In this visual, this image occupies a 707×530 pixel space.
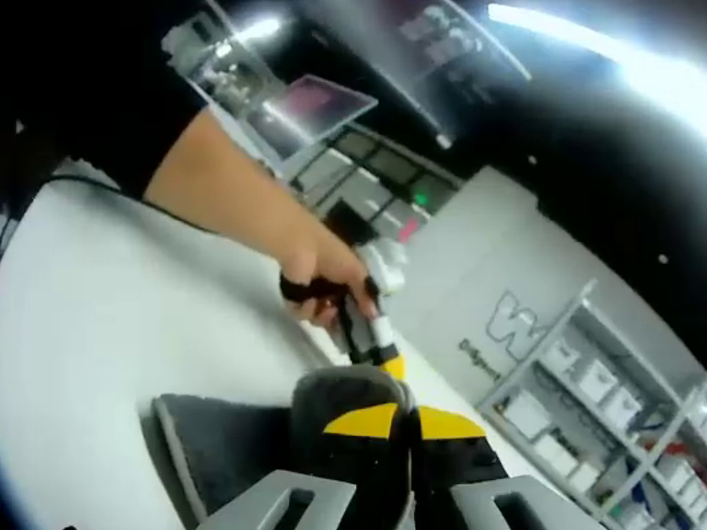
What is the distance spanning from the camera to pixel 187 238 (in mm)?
319

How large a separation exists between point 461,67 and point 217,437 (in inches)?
30.01

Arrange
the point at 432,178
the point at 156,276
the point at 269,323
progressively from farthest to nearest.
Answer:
the point at 432,178, the point at 269,323, the point at 156,276

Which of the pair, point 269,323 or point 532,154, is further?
point 532,154

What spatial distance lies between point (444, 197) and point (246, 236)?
3801 mm

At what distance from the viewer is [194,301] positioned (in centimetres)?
23.8

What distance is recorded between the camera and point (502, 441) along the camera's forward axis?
0.754 m

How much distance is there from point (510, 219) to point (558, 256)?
0.643 meters

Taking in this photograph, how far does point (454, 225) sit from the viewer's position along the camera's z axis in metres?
2.773

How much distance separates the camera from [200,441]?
12.0cm

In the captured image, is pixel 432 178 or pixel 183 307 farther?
pixel 432 178

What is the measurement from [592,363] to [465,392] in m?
1.221

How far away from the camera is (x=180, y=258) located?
0.271 m

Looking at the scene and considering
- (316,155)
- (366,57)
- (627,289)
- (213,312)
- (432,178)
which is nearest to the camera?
(213,312)

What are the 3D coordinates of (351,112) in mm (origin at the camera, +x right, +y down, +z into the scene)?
(-13, -308, 519)

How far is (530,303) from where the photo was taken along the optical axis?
92.21 inches

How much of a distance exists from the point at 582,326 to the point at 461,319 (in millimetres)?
1188

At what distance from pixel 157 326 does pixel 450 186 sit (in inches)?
157.09

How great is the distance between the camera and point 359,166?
4.534 m

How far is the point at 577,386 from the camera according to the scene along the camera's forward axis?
55.81 inches

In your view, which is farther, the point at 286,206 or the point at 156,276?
the point at 286,206

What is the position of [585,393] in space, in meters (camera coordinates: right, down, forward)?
(1.612, 0.920, 1.371)

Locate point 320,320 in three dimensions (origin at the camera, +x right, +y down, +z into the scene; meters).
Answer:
(-0.040, 0.066, 0.333)
